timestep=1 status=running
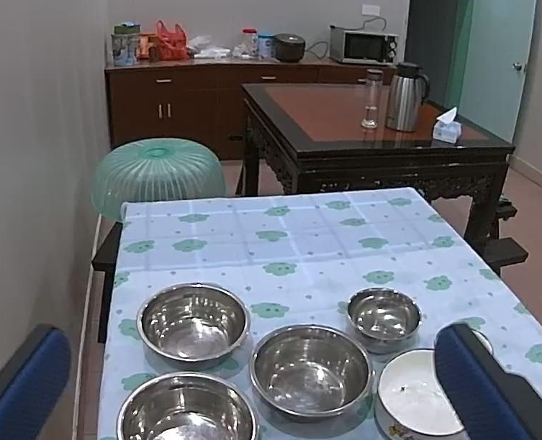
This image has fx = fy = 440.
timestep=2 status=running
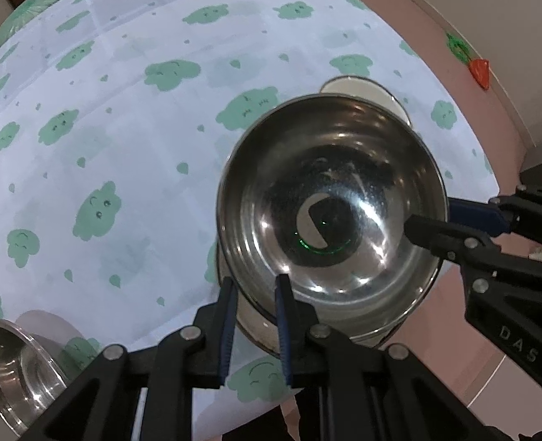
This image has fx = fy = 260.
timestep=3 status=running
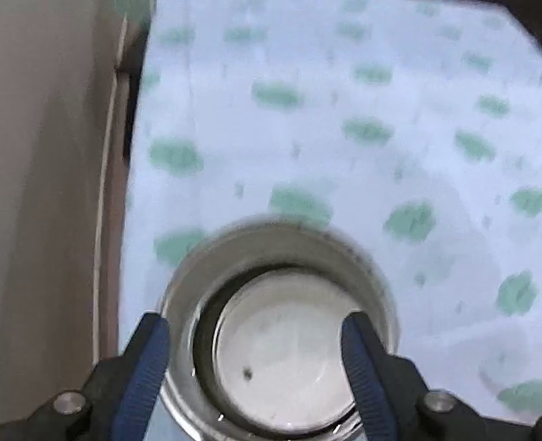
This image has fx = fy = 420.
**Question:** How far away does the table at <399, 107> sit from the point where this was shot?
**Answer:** 0.54 m.

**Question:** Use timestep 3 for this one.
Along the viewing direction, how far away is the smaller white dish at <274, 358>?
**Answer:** 0.29 m.

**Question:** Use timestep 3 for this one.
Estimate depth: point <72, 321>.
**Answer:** 0.84 m.

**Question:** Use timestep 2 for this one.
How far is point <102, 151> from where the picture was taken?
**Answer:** 0.22 m.

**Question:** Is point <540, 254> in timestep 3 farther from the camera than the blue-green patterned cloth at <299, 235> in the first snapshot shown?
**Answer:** No.

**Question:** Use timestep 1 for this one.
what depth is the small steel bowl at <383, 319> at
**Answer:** 0.73 m.

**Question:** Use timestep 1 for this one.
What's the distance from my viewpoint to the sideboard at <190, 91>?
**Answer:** 3.05 m.

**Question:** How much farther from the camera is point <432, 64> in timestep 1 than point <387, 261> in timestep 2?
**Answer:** 3.95 m.

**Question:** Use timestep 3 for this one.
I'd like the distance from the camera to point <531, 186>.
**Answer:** 0.48 m.

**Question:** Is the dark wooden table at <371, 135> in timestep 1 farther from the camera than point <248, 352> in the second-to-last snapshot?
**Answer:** Yes.

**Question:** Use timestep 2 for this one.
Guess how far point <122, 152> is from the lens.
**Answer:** 0.22 m.

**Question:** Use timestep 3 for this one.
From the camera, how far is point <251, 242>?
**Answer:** 0.28 m.

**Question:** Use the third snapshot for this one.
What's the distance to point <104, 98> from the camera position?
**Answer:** 1.36 m.

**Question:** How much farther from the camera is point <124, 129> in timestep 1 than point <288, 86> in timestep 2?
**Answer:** 2.78 m.

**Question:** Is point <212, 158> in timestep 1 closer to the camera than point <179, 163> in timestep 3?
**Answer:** No.

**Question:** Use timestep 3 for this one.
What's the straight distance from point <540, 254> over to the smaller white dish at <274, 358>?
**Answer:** 0.35 m.

